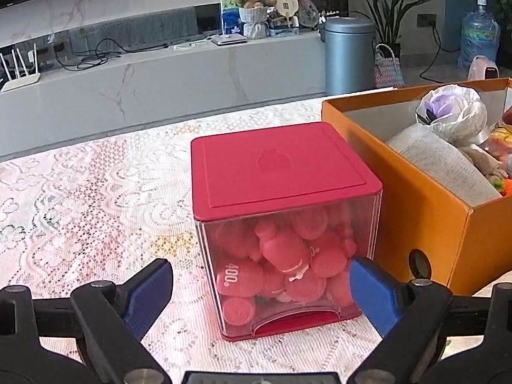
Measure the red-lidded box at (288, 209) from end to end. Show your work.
True size ~ 15.7 cm
Endpoints: (274, 127), (310, 326)
Size in pixels = sqrt((310 - 274)**2 + (326 - 127)**2) = 202 px
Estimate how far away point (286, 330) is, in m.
0.273
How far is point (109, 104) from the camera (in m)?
1.670
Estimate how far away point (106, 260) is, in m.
0.360
